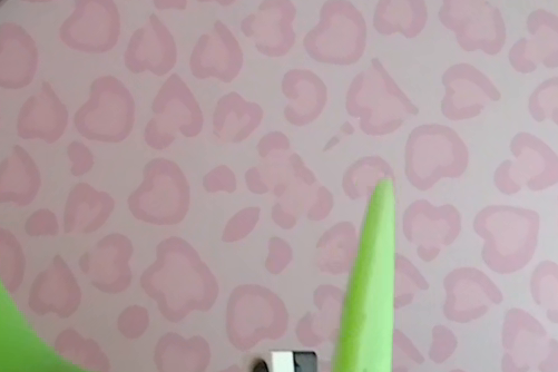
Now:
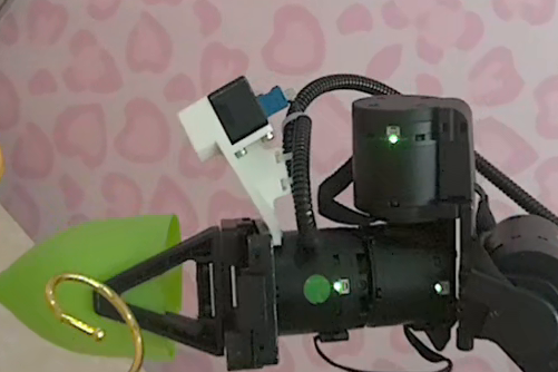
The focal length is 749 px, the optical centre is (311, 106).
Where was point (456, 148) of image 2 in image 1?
moved
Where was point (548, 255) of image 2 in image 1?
moved
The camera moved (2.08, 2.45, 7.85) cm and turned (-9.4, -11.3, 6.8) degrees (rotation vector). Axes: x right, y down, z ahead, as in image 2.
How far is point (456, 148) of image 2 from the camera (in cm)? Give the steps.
Match in image 1: it moved, so can't triangulate
Depth ≈ 41.6 cm
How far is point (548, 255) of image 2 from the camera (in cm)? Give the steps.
Match in image 1: it moved, so can't triangulate
Depth ≈ 40.5 cm
